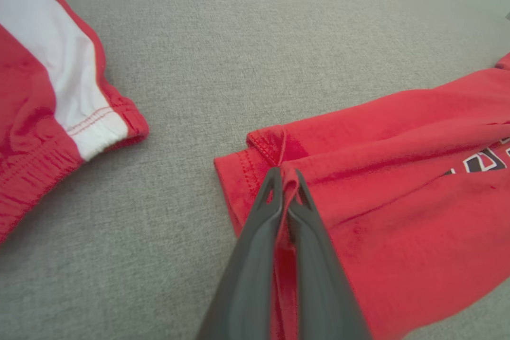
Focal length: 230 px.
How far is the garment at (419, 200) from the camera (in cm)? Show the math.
Actual size ≈ 14.9 cm
Edge pixels: (385, 96), (457, 312)
Size in the image = √((457 − 385)² + (312 − 96)²) = 228 px
Depth = focal length × actual size / size in the image = 230 × 14.9 / 228 = 15.0 cm
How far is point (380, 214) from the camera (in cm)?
14.0
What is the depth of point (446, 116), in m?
0.183
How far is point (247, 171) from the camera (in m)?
0.132
